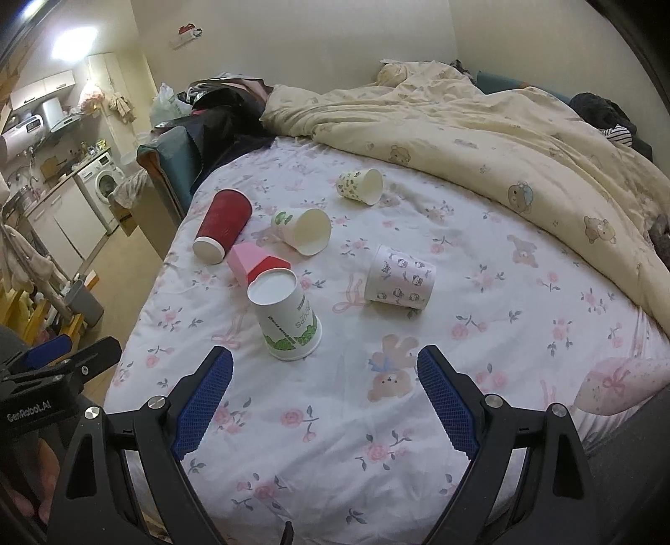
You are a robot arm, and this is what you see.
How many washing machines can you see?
There is one washing machine.
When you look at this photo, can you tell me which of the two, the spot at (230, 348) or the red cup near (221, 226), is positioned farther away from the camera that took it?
the red cup near (221, 226)
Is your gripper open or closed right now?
The gripper is open.
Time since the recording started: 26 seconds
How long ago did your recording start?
26 seconds ago
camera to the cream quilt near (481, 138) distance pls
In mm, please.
447 millimetres
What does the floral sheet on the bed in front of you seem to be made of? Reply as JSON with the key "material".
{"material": "fabric"}
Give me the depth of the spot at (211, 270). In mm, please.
406 millimetres
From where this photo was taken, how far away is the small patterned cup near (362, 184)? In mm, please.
435 millimetres
